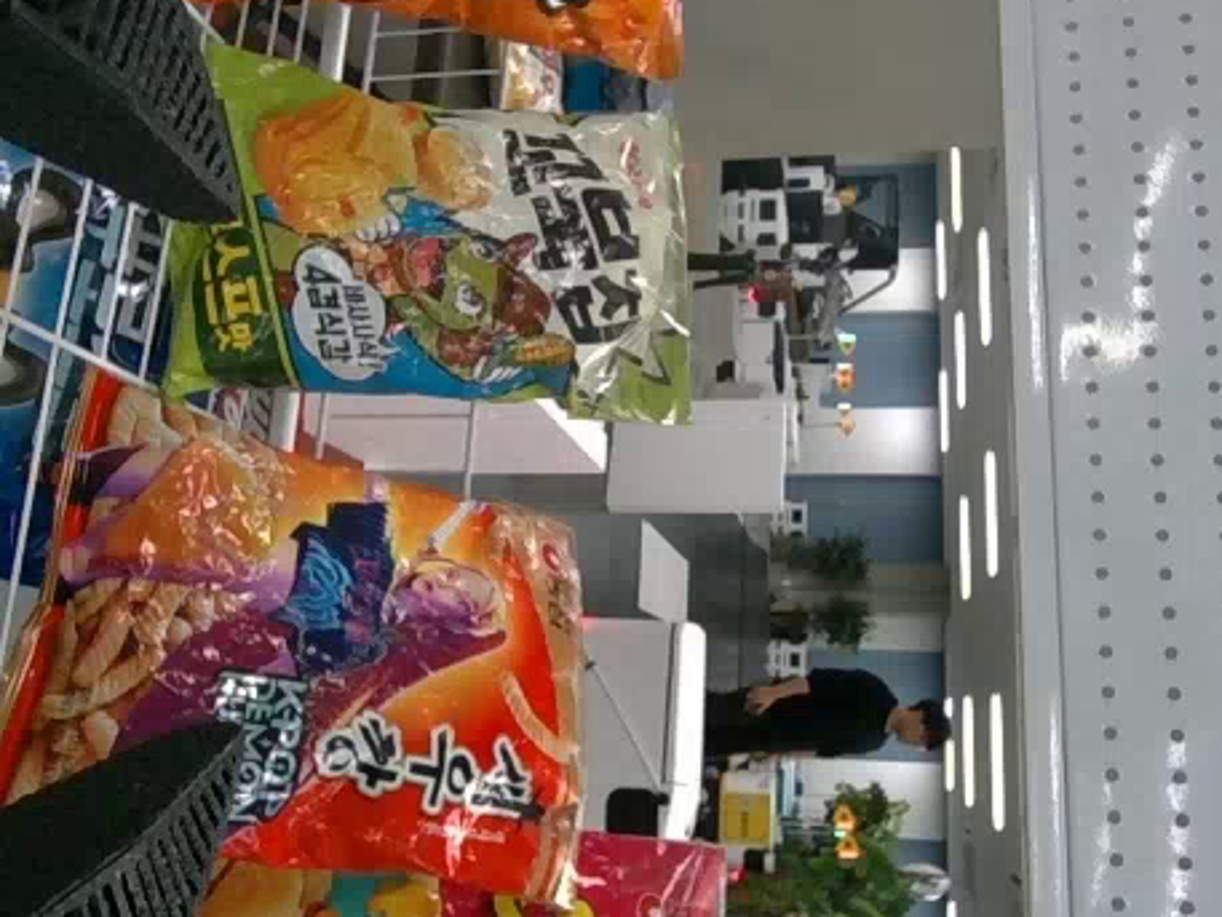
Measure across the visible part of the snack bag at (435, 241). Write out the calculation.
Actual span ≈ 12.6 cm
Edge pixels: (425, 392), (444, 112)
Span in the image = √((444 - 425)² + (392 - 112)²) = 281 px
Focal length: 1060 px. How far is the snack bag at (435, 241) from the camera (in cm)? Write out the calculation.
Distance = focal length · actual span / span in the image = 1060 · 12.6 / 281 = 47.5 cm
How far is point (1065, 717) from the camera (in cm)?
42.1
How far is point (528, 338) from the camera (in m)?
0.448
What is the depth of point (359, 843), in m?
0.375
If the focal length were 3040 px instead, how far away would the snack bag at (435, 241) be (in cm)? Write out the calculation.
Distance = focal length · actual span / span in the image = 3040 · 12.6 / 281 = 136.3 cm
